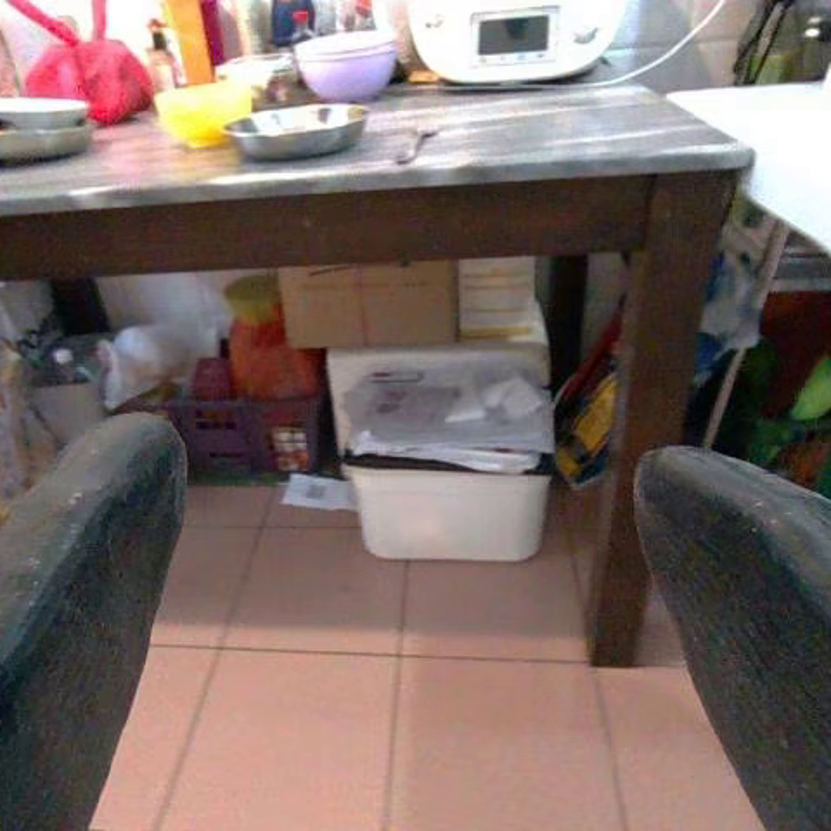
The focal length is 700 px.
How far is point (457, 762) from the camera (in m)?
0.890
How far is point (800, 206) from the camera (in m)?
0.517
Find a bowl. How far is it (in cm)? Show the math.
Pixel: (194, 113)
Edges: (162, 123), (252, 107)
Apparent size = √((252 - 162)² + (123 - 107)²) = 91 px
Physical size ≈ 10.4 cm
Distance from the camera = focal length · physical size / apparent size = 700 · 10.4 / 91 = 80.0 cm
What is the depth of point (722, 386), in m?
1.017
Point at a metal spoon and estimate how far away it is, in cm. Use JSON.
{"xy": [421, 134], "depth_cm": 72.6}
